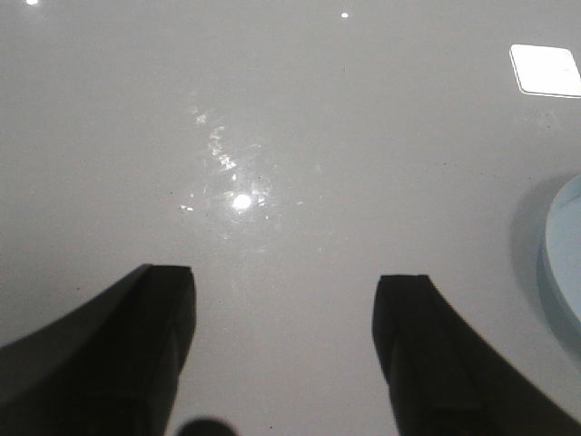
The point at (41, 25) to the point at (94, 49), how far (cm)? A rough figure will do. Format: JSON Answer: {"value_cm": 7}
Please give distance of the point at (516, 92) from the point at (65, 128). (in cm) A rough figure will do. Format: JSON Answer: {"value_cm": 42}
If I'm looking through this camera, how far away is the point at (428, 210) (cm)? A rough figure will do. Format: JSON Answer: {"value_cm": 36}
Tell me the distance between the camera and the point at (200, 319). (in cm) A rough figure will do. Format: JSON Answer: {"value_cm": 31}
